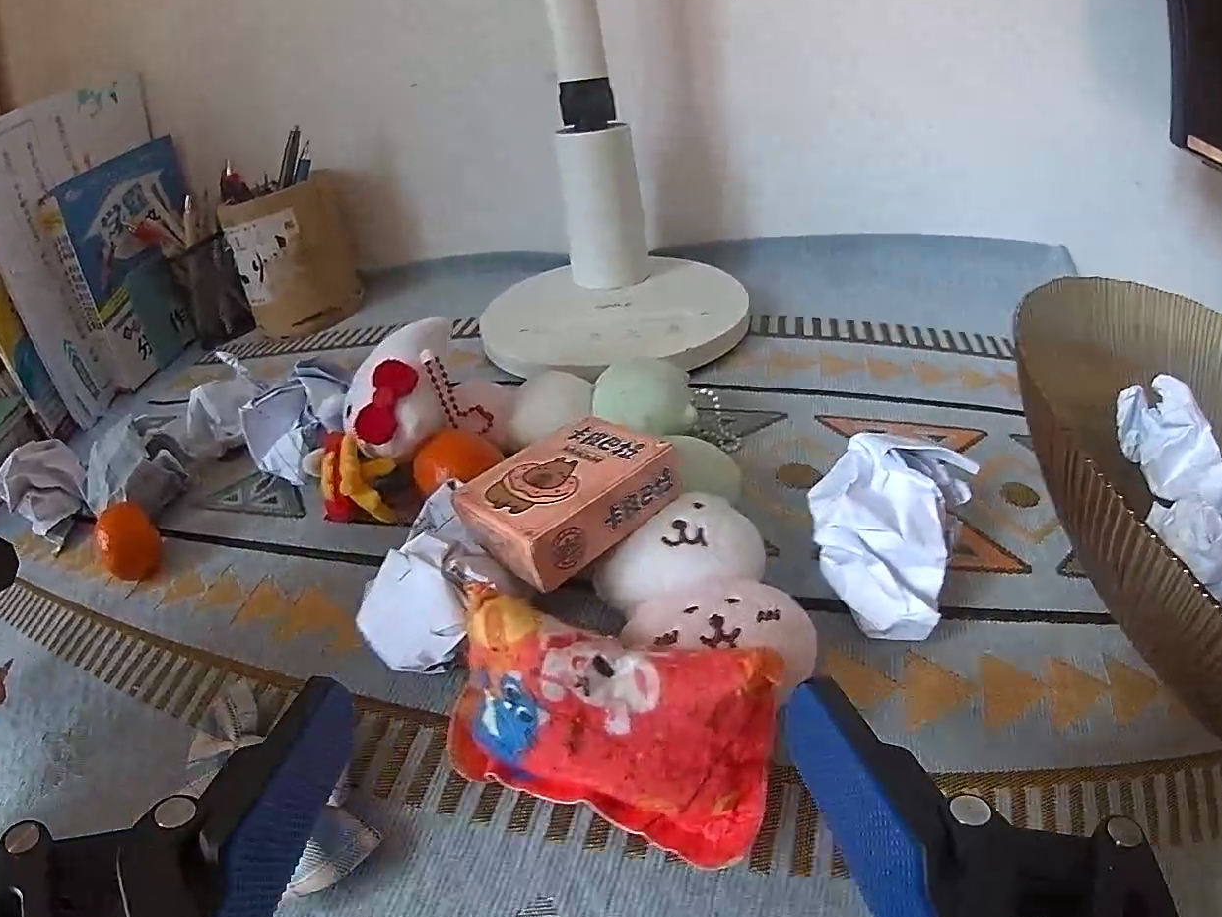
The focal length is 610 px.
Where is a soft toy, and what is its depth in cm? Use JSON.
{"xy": [698, 537], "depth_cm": 17.3}
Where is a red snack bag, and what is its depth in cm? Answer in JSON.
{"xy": [561, 712], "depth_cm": 13.6}
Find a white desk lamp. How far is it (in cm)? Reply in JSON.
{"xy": [621, 302], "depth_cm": 33.7}
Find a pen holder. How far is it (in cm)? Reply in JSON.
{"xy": [288, 240], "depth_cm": 37.8}
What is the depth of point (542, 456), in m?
0.19
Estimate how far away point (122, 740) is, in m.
0.18
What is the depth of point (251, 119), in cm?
39.1
